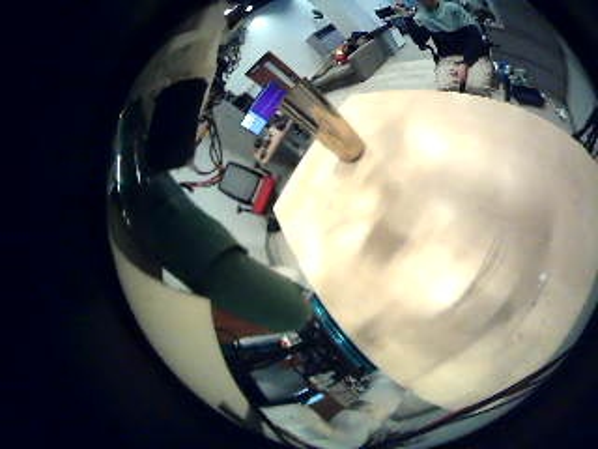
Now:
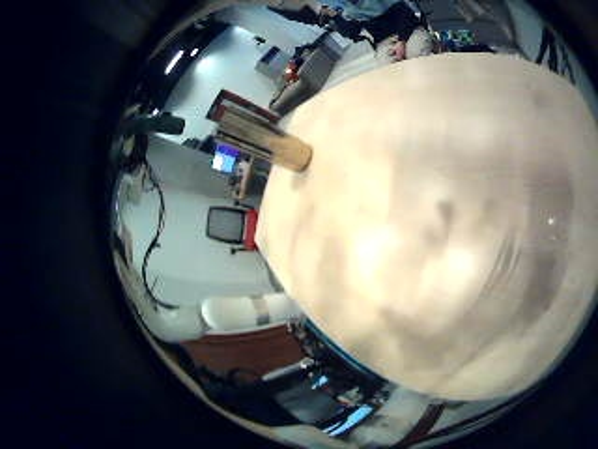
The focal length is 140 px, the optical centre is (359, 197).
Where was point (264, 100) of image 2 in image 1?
[307, 73]
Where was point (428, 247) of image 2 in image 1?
[453, 264]
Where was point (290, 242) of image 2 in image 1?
[319, 223]
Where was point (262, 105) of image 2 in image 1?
[304, 78]
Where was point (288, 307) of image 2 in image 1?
[298, 283]
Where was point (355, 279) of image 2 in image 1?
[383, 274]
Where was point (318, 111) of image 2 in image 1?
[375, 108]
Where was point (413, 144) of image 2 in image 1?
[464, 179]
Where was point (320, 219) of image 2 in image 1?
[360, 213]
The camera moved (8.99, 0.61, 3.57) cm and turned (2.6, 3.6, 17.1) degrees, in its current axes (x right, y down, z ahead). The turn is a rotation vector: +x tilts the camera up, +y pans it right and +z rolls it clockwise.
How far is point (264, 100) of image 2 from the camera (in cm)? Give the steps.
Same point in image 1: (307, 73)
Lens distortion: too large to triangulate
Depth ≈ 274.1 cm
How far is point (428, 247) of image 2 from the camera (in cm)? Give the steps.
Same point in image 1: (453, 264)
Lens distortion: too large to triangulate
Depth ≈ 18.4 cm
